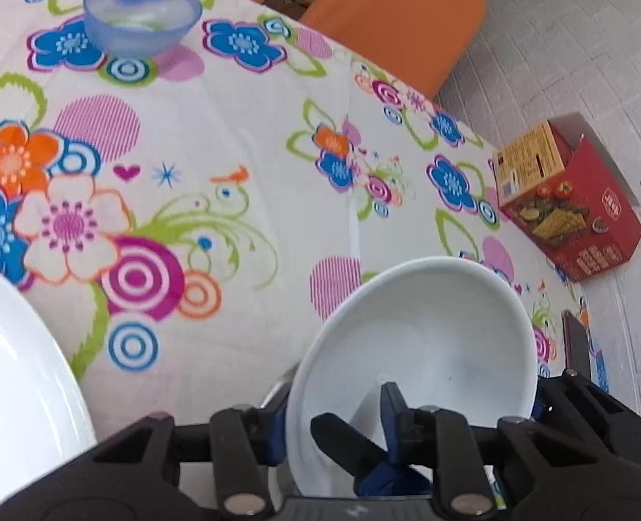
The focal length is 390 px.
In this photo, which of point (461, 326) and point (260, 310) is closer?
point (461, 326)

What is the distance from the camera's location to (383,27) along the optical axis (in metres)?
0.761

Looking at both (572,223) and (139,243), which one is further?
(572,223)

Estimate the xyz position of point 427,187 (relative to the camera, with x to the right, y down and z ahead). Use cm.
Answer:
(11.3, -7.9, 39.6)

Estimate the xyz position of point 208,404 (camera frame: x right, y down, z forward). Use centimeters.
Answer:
(-6.2, 7.6, 19.2)

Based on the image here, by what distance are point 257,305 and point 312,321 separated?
0.039 m

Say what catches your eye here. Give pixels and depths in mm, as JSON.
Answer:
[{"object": "floral tablecloth", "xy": [225, 124], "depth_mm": 280}]

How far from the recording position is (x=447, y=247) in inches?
14.65

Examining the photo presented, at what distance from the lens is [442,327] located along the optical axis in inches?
6.16

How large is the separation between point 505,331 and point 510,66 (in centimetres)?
98.5

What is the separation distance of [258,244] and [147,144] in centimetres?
10.5

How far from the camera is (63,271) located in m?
0.177

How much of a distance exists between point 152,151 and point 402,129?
0.936 ft

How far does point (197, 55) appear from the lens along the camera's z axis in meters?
0.295

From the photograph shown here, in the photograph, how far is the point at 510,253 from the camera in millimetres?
447

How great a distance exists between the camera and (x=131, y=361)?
180 millimetres

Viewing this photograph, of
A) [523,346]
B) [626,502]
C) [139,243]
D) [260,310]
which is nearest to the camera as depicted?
[626,502]

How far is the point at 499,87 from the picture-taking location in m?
0.867
